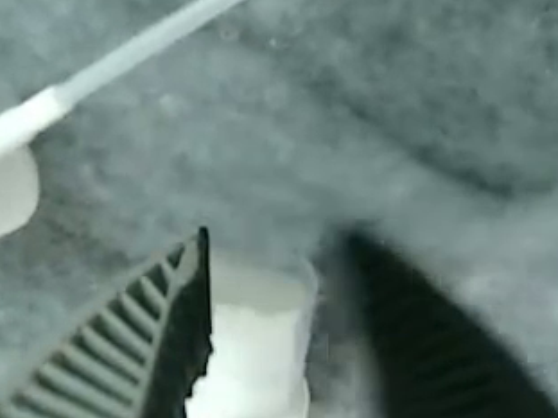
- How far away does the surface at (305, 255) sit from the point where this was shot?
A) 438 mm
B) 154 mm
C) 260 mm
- B) 154 mm
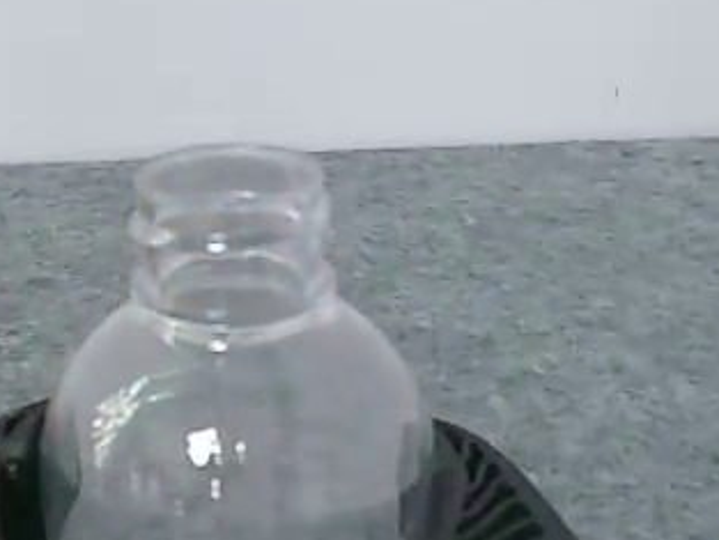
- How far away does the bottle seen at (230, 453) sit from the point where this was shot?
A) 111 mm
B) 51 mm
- A) 111 mm
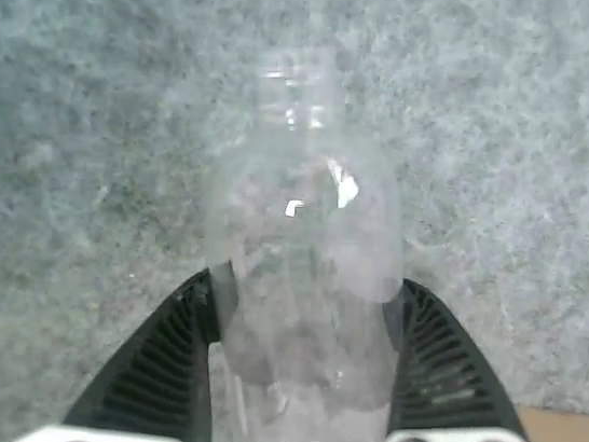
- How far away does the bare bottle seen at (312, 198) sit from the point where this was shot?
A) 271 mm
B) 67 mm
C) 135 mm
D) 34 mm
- C) 135 mm
